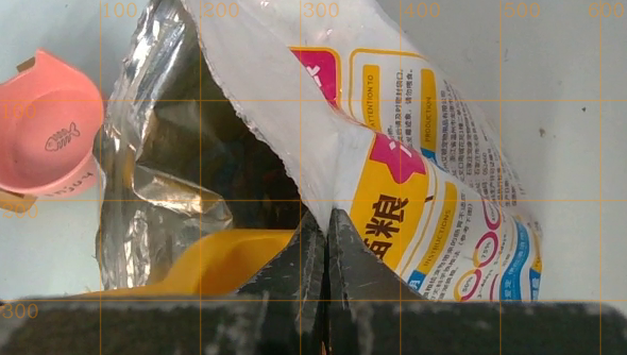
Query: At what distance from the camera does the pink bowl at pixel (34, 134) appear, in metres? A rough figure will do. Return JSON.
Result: {"result_m": 0.46}
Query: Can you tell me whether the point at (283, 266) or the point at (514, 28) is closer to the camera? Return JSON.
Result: {"result": "point at (283, 266)"}
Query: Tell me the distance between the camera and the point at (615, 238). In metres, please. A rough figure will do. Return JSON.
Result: {"result_m": 0.39}
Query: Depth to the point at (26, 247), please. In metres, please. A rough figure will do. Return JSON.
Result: {"result_m": 0.46}
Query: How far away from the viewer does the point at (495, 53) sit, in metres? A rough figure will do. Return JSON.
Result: {"result_m": 0.45}
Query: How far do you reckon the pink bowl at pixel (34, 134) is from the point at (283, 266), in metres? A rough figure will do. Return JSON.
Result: {"result_m": 0.46}
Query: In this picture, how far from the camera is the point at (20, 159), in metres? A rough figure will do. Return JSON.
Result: {"result_m": 0.46}
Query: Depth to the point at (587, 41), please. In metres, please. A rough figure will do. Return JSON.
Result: {"result_m": 0.45}
